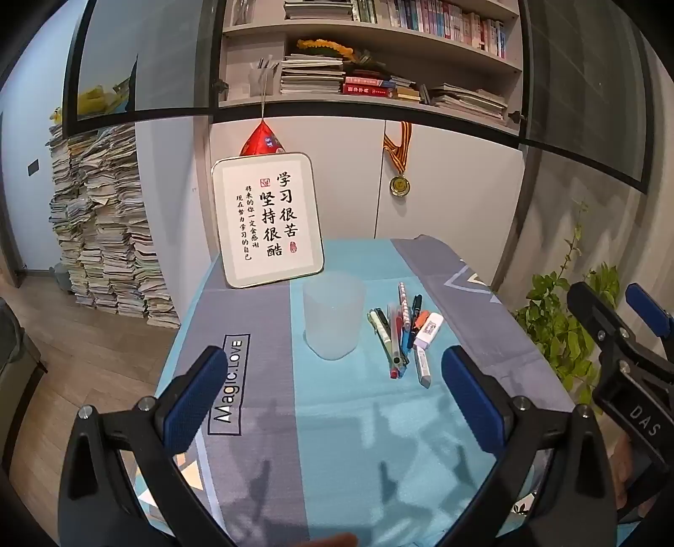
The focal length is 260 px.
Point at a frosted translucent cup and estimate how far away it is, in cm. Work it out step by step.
Pixel: (333, 295)
Edge pixels: (334, 272), (334, 359)
Span in pixels = 359 - 272 = 87 px
Actual span ~ 11.5 cm
Depth = focal length * actual span / span in pixels = 260 * 11.5 / 87 = 34.4 cm
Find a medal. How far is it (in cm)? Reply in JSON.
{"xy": [399, 187], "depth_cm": 72.6}
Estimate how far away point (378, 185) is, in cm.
73.8
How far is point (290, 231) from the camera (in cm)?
47.0
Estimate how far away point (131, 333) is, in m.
0.931
